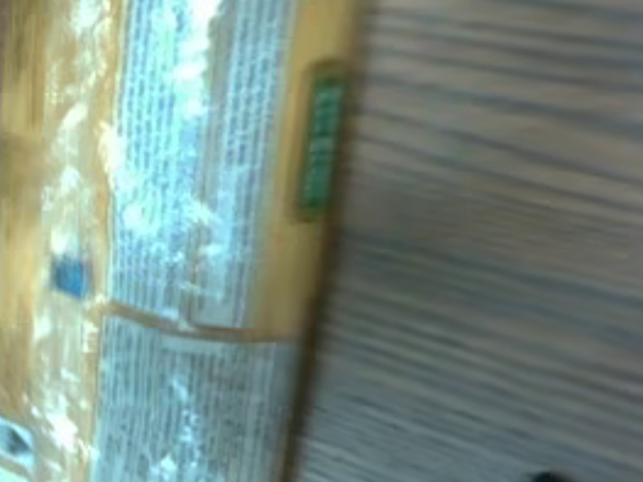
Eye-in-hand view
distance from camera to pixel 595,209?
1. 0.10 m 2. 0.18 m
2

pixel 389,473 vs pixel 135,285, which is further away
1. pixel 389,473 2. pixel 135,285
1

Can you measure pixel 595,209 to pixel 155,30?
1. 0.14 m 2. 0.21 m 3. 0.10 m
3

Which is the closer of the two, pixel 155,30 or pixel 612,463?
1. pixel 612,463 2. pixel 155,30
2

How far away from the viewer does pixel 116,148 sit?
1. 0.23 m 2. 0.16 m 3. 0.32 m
2

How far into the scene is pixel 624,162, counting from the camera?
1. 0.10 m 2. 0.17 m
2

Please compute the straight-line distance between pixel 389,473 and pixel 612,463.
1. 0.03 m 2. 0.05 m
2

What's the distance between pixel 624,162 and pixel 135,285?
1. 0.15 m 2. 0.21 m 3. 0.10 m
3

